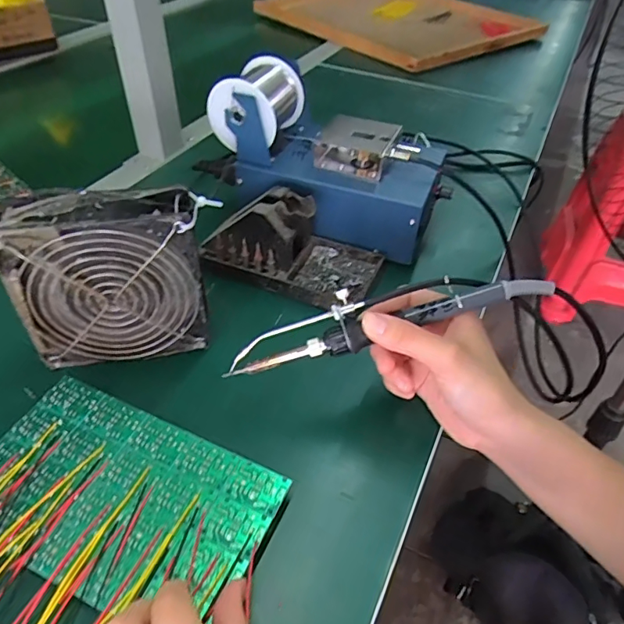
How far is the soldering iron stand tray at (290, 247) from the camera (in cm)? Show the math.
Edge pixels: (222, 222), (375, 279)
True size across the line of sight: about 14.2 cm
Size in pixels = sqrt((375 - 222)^2 + (279 - 222)^2) = 163 px
Focal length: about 510 px
Depth = focal length * true size / size in pixels = 510 * 14.2 / 163 = 44.4 cm
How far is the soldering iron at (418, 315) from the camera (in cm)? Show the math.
Edge pixels: (237, 355), (553, 282)
True size across the line of sight: about 20.7 cm
Size in pixels = sqrt((553 - 237)^2 + (355 - 282)^2) = 324 px
Depth = focal length * true size / size in pixels = 510 * 20.7 / 324 = 32.6 cm
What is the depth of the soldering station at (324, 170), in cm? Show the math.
Edge pixels: (206, 104), (433, 208)
True size across the line of sight: about 23.4 cm
Size in pixels = sqrt((433 - 206)^2 + (208 - 104)^2) = 250 px
Depth = focal length * true size / size in pixels = 510 * 23.4 / 250 = 47.7 cm
